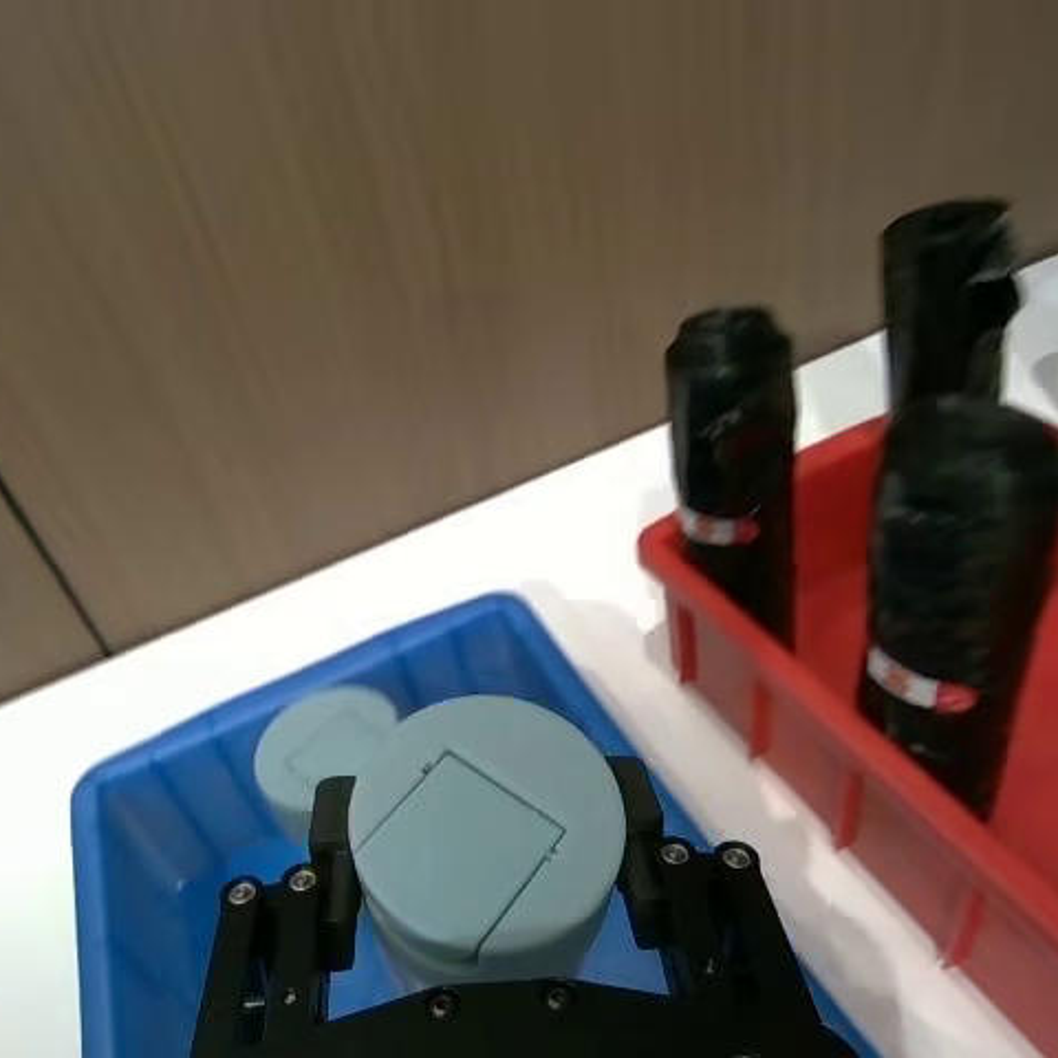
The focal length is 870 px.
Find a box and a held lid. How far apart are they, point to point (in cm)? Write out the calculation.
Box: pixel (146, 807), depth ≈ 31.1 cm
Held lid: pixel (468, 834), depth ≈ 15.8 cm
Difference in the image plane ≈ 12.1 cm
Depth difference = 31.1 - 15.8 = 15.3 cm
Straight-line distance = sqrt(difference in the image plane^2 + depth difference^2) = sqrt(12.1^2 + 15.3^2) = 19.5 cm
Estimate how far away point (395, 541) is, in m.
0.500
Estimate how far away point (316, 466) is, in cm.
46.0
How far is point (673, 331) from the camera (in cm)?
51.1
